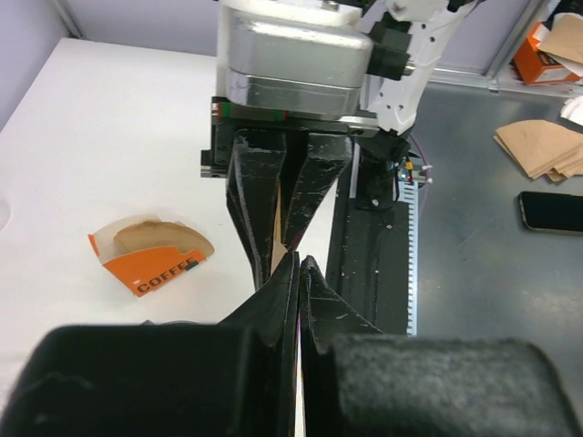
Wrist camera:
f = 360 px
Q1. Estimate depth: point (288,204).
A1. I'd estimate 0.189 metres.

Q2. Point (288,311) is how far from the camera?
A2. I'd say 0.087 metres.

Q3. distance point (288,204) and point (19,57)
A3. About 0.898 metres.

Q4. Point (373,126) is how far from the camera?
A4. Point (373,126) sits about 0.177 metres away.

Q5. i need the depth for point (34,65)
A5. Close to 0.804 metres.

Q6. What's the depth to point (19,57)?
A6. Roughly 0.765 metres from the viewpoint.

